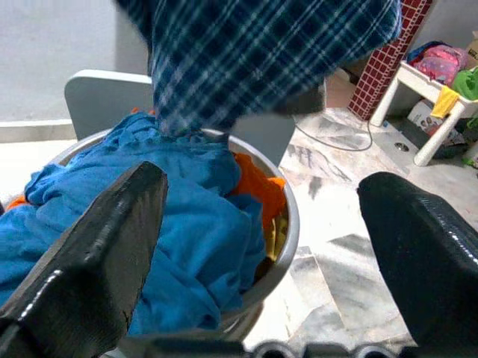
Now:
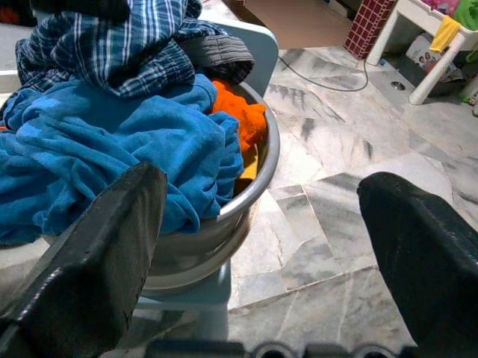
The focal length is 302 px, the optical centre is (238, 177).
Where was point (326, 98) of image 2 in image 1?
[332, 156]
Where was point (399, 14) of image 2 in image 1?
[399, 82]
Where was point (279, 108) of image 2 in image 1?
[287, 166]
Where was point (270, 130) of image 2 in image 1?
[290, 207]
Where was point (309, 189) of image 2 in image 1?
[317, 250]
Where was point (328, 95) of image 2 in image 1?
[334, 154]
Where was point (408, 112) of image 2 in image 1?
[414, 173]
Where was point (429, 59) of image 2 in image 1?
[430, 123]
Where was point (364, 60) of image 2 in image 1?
[367, 122]
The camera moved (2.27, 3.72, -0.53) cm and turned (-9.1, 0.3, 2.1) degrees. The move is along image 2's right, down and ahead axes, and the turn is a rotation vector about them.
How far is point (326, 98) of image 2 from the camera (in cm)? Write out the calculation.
In image 1: (332, 156)
Lens distortion: small
Corrected for the turn = (332, 156) rotated by (9.1, -0.3, -2.1) degrees = (331, 103)
Disparity in x = 331 − 326 = 5 px, too small to triangulate
Depth by eye ≈ 151.4 cm
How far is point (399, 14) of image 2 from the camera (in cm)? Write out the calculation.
In image 1: (399, 82)
Lens distortion: small
Corrected for the turn = (399, 82) rotated by (9.1, -0.3, -2.1) degrees = (403, 20)
Disparity in y = 20 − 14 = 6 px, too small to triangulate
Depth by eye ≈ 161.5 cm
